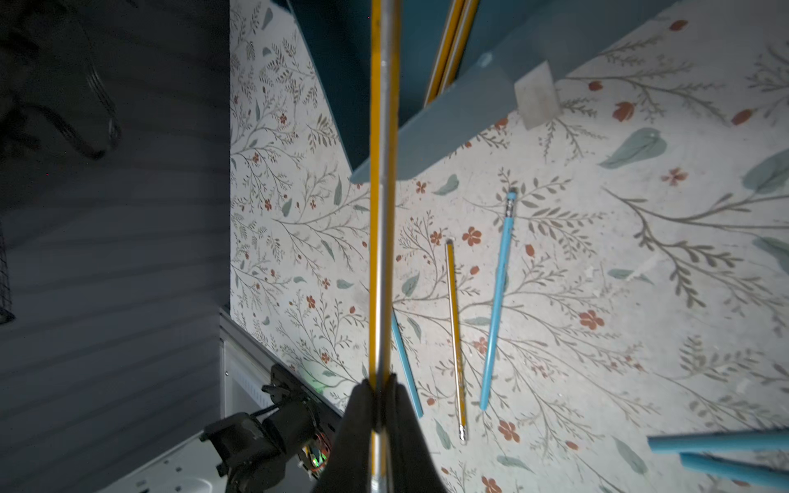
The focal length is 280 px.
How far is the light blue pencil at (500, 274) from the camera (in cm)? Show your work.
Real size: about 18.9 cm
Endpoints: (483, 410), (512, 190)
Apparent size = sqrt((512 - 483)^2 + (410 - 190)^2) = 222 px
Depth = focal length * real size / apparent size = 280 * 18.9 / 222 = 23.8 cm
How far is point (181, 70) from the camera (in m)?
0.457
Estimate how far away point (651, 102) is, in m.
0.174
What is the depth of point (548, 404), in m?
0.230
